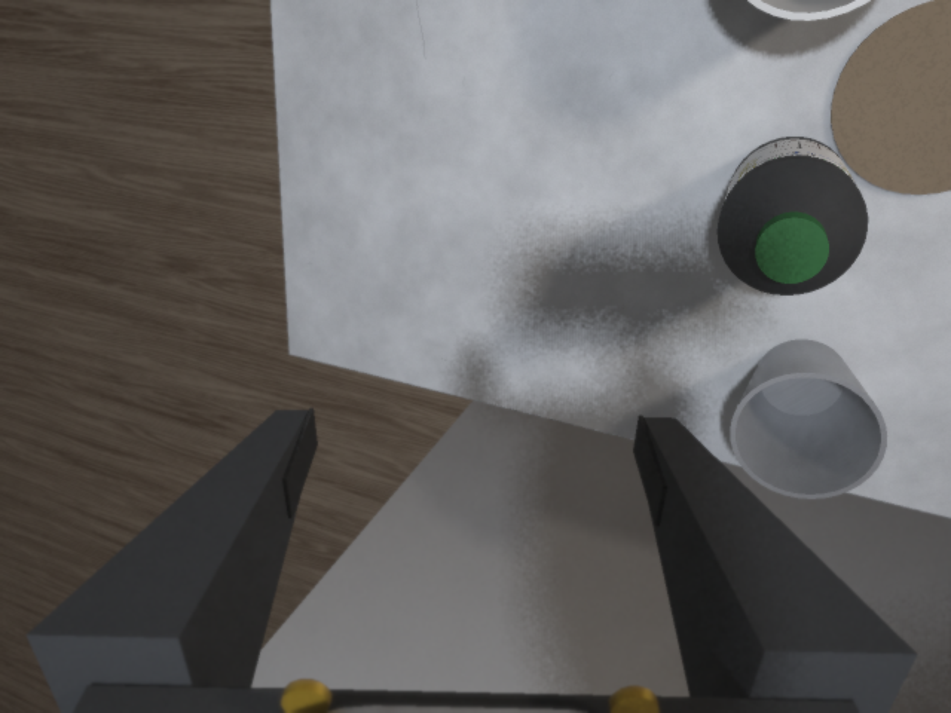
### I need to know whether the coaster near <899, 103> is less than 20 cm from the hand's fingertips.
No.

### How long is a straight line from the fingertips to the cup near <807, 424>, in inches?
15.7 in.

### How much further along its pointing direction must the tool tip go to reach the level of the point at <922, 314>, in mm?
277 mm.

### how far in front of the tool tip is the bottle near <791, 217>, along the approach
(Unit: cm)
18.7 cm.

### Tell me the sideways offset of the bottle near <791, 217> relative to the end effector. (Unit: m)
Right by 0.136 m.

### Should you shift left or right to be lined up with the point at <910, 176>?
Right.

